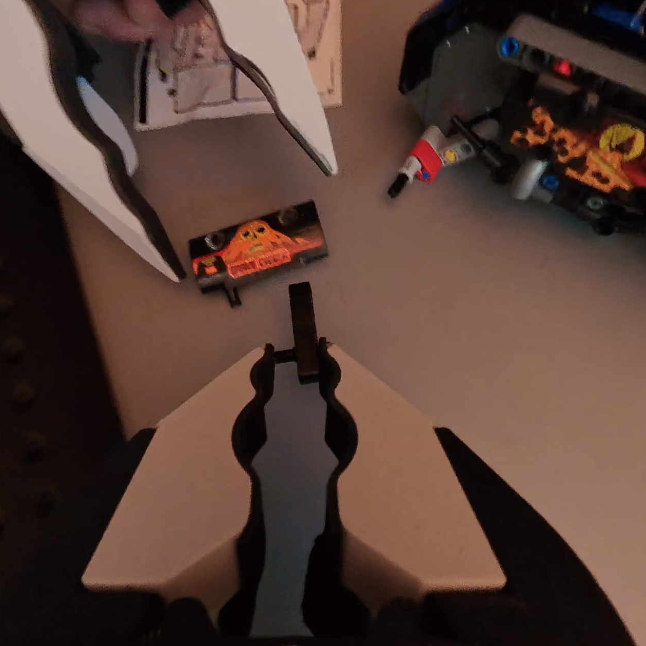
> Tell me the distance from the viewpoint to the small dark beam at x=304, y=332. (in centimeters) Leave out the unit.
15.2
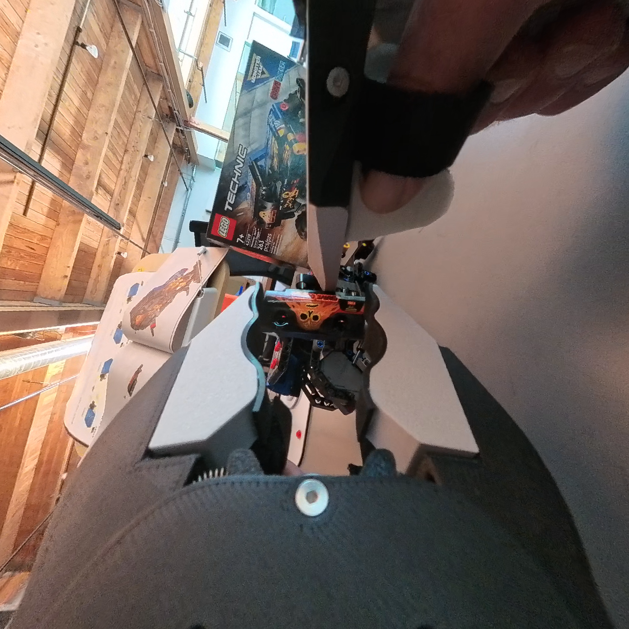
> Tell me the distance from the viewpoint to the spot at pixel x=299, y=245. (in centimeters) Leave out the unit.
40.3
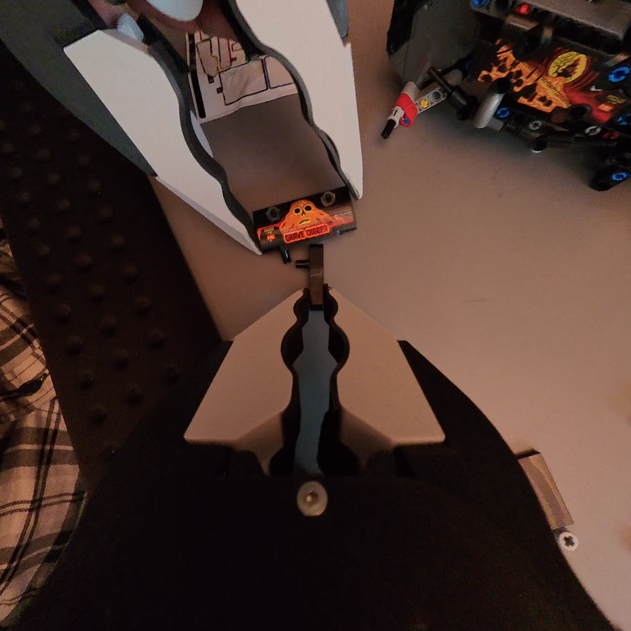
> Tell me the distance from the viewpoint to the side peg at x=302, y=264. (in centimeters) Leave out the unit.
15.7
